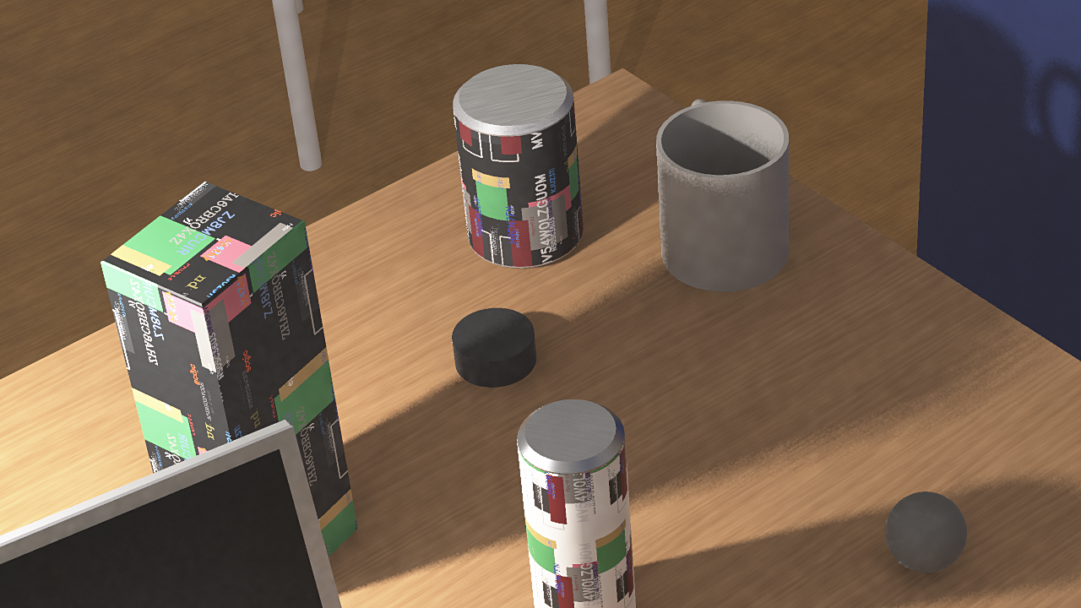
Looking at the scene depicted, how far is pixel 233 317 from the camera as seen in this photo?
1.099m

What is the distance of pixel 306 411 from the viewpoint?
3.867ft

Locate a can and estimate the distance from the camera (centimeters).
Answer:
[518, 165], 137.1 centimeters

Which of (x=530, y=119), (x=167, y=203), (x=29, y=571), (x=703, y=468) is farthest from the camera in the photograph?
(x=167, y=203)

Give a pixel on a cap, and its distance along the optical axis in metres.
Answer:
[494, 347], 1.339 metres

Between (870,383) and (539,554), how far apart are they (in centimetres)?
27.5

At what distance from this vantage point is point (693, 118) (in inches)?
55.21

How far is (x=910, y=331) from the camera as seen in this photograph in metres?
1.355

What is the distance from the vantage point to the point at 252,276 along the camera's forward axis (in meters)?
1.101

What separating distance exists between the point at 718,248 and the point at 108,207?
64.32 inches

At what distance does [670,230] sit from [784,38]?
5.627 ft

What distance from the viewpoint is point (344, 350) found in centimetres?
137.8

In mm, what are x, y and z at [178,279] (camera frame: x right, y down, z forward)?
(-174, -12, 1092)

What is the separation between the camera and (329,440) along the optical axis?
120.6cm

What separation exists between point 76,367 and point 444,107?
1.638 meters

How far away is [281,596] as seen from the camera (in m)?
1.051

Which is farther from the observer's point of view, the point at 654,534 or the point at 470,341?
the point at 470,341

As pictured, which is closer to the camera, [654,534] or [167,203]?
[654,534]

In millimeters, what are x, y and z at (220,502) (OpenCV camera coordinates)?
(-144, 89, 1018)
